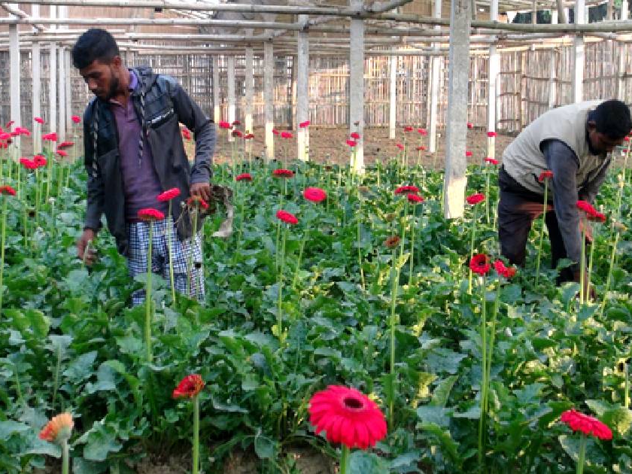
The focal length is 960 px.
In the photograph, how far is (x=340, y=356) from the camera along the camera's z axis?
12.9ft

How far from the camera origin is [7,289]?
4992mm

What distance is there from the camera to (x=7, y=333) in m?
4.29

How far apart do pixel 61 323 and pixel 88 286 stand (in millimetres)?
674

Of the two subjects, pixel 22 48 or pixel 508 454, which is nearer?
pixel 508 454

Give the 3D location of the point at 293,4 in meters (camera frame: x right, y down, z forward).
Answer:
(-0.32, -3.20, 13.24)

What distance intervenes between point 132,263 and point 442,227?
3046 mm

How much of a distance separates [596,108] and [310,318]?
2051mm

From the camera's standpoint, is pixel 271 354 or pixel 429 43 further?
pixel 429 43

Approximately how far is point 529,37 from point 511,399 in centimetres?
1266

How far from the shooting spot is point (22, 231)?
7.38 m

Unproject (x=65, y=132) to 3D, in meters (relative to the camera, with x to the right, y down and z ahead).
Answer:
(-5.34, -2.24, 20.44)

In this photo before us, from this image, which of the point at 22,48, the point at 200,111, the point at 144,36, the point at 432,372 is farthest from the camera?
the point at 22,48

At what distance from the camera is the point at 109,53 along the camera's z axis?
4281 mm

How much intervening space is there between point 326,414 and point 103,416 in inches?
95.1

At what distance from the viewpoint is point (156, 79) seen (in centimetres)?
460

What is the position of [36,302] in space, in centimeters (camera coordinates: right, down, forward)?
(-140, 33, 481)

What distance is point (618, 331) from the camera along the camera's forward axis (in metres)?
4.29

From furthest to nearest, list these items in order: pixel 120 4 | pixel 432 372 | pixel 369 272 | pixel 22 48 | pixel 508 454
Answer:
pixel 22 48
pixel 120 4
pixel 369 272
pixel 432 372
pixel 508 454

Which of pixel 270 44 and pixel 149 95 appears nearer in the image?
pixel 149 95

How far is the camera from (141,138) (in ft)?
15.0

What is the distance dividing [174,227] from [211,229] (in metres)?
2.21

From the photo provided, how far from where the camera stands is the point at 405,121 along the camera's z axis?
2917 centimetres
